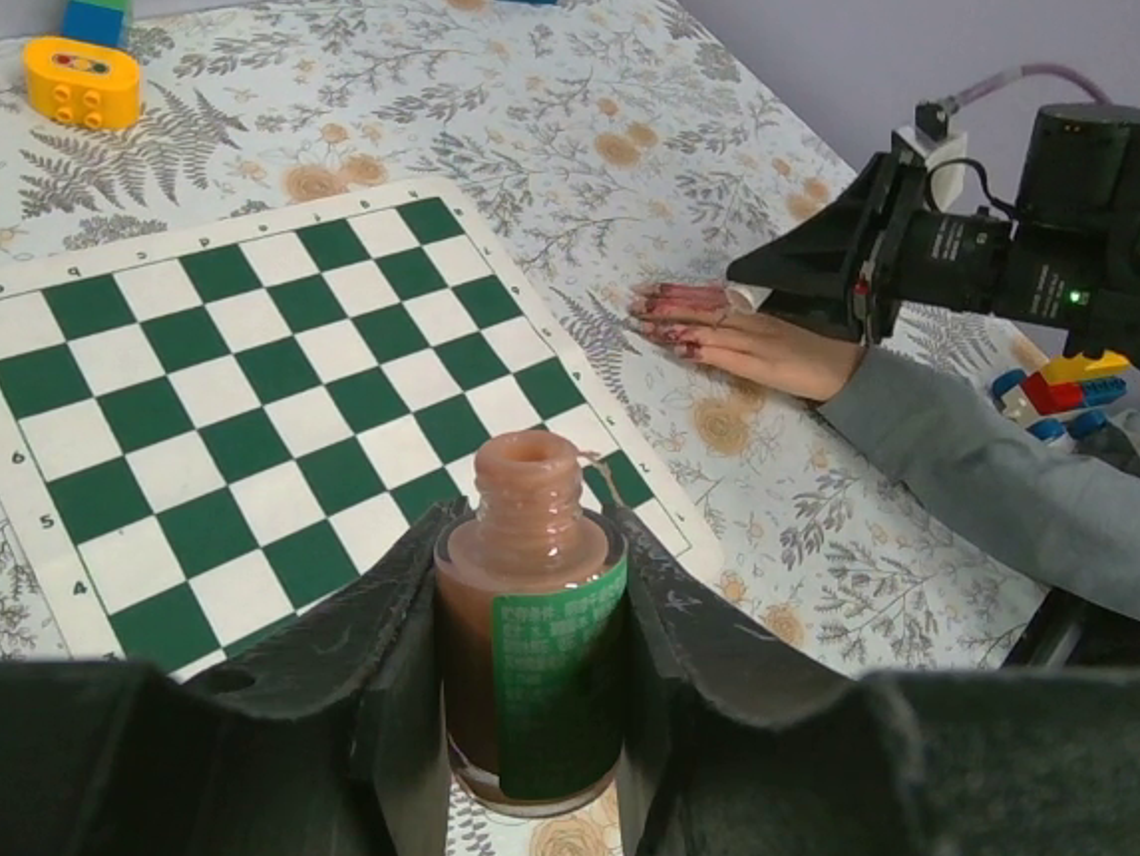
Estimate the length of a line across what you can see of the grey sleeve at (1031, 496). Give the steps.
True size ~ 8.6 cm
Edges: (1000, 561), (1054, 450)
Size in pixels = sqrt((1054 - 1000)**2 + (561 - 450)**2) = 123 px
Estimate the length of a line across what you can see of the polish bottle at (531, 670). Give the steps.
True size ~ 5.2 cm
Edges: (531, 430), (531, 817)
Size in pixels = 817 - 430 = 387 px
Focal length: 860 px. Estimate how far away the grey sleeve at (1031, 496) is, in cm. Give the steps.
Distance = focal length * true size / size in pixels = 860 * 8.6 / 123 = 60.1 cm
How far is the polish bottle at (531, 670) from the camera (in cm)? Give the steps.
Distance = focal length * true size / size in pixels = 860 * 5.2 / 387 = 11.6 cm
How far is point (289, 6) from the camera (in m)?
0.656
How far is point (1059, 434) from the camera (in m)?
0.687
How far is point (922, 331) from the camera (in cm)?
72.0
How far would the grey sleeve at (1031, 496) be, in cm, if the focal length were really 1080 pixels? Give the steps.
Distance = focal length * true size / size in pixels = 1080 * 8.6 / 123 = 75.5 cm
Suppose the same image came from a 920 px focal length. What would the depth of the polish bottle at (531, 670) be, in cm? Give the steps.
Distance = focal length * true size / size in pixels = 920 * 5.2 / 387 = 12.4 cm
